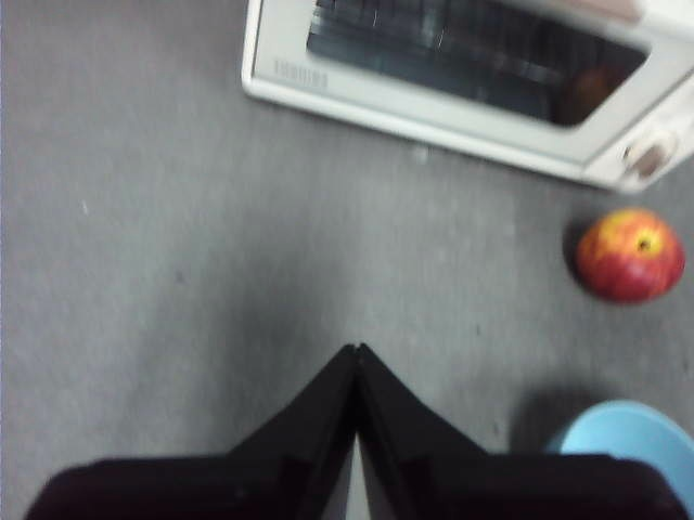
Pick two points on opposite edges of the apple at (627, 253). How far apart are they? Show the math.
Real size ≈ 7.4 cm
Edges: (610, 214), (647, 299)
Apparent size = √((647 - 610)² + (299 - 214)²) = 93 px
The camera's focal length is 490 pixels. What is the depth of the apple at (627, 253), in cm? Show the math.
Distance from the camera = focal length × real size / apparent size = 490 × 7.4 / 93 = 39.0 cm
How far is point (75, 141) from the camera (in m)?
0.350
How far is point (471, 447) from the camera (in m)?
0.081
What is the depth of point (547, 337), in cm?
39.0
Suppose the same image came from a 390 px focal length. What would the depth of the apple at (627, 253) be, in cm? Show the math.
Distance from the camera = focal length × real size / apparent size = 390 × 7.4 / 93 = 31.0 cm
